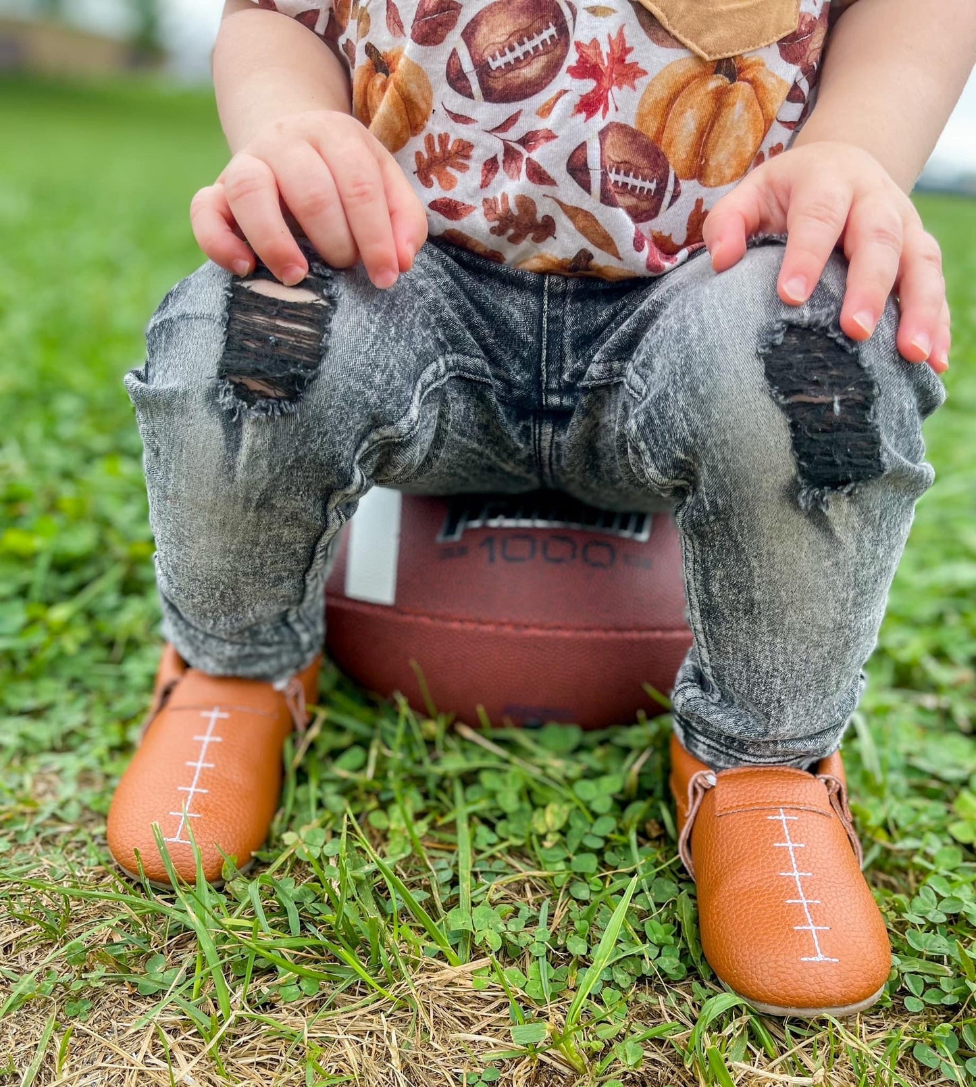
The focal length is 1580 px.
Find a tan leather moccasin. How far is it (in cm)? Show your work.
Position in the image: (779, 885)
Edge pixels: (675, 737), (843, 1013)
Span in the image = √((843 - 675)² + (1013 - 737)²) = 323 px
Physical span ≈ 12.9 cm
Distance = focal length · physical span / span in the image = 1580 · 12.9 / 323 = 63.1 cm
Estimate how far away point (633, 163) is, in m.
0.681
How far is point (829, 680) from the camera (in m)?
0.648
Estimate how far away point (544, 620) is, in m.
0.768
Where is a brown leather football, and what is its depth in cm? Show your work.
Position in the image: (509, 606)
Edge pixels: (327, 589), (685, 625)
Span in the image = √((685 - 327)² + (625 - 589)²) = 360 px
Physical span ≈ 17.7 cm
Distance = focal length · physical span / span in the image = 1580 · 17.7 / 360 = 77.7 cm
